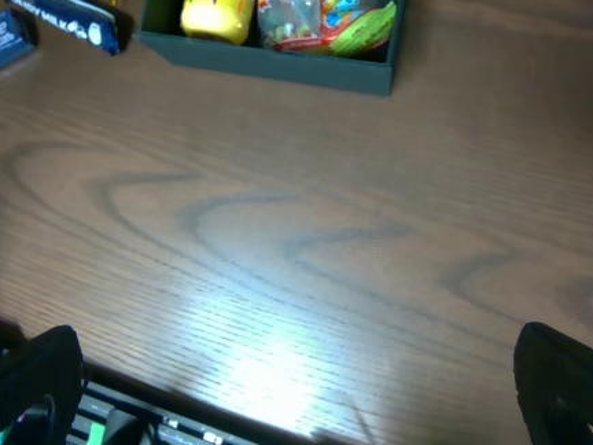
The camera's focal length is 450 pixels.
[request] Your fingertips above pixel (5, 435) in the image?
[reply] yes
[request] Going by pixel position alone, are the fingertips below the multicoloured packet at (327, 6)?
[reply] yes
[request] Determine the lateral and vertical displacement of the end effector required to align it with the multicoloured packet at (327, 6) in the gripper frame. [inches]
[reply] right 1.1 in; up 2.4 in
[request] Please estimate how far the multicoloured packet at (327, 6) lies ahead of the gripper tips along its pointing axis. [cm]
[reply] 31.9 cm
